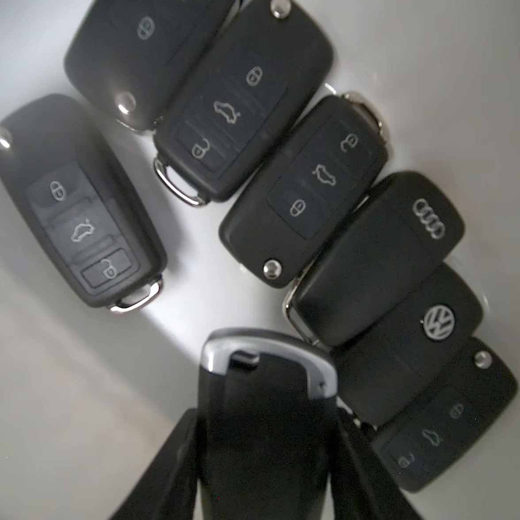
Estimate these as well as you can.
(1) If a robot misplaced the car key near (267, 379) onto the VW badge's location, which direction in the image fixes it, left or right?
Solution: left
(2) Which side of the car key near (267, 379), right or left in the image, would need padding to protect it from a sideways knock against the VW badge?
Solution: right
